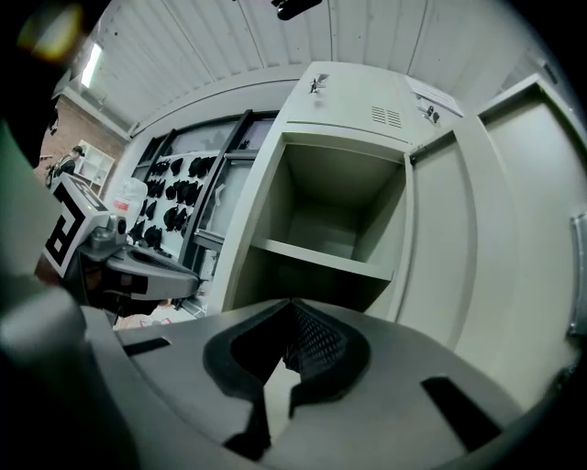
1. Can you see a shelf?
yes
